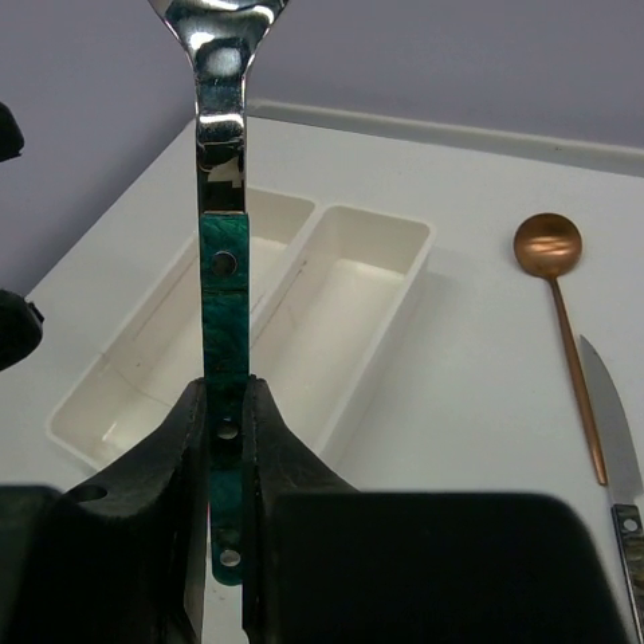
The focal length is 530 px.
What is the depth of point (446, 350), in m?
0.398
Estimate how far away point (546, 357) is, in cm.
37.4
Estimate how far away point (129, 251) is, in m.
0.566
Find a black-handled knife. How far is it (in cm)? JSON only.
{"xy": [617, 448], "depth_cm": 32.4}
